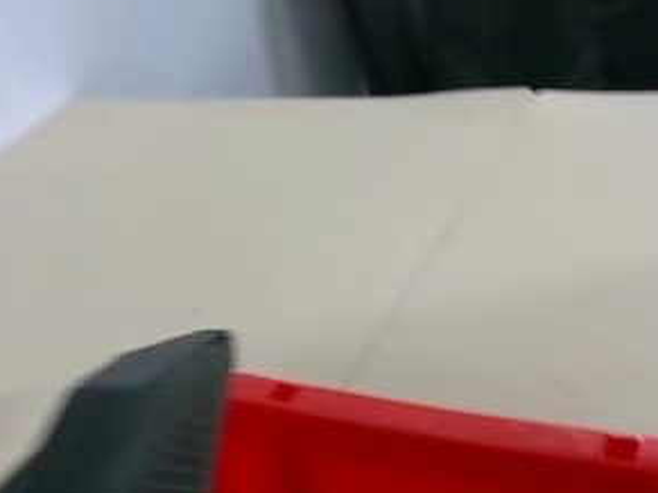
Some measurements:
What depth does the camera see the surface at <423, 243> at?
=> Depth: 47.1 centimeters.
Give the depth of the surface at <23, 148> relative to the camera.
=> 71.4 centimeters from the camera.
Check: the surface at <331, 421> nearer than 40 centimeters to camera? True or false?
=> true
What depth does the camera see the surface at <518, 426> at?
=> Roughly 21.1 centimeters.
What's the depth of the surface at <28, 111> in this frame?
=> Its depth is about 71.9 centimeters.
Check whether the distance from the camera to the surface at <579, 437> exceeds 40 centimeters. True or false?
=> false
